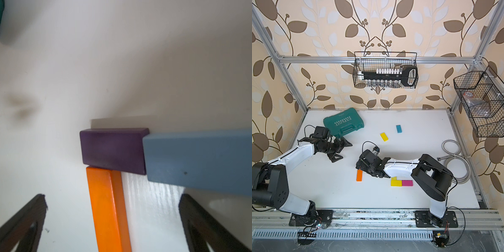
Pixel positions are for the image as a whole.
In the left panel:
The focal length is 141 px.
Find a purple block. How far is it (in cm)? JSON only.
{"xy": [113, 150], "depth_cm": 11.2}
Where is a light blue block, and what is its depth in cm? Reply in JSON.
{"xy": [210, 161], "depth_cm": 7.7}
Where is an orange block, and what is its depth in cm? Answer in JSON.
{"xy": [108, 207], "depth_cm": 12.4}
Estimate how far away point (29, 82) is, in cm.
19.0
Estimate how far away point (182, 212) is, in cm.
9.2
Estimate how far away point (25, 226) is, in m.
0.076
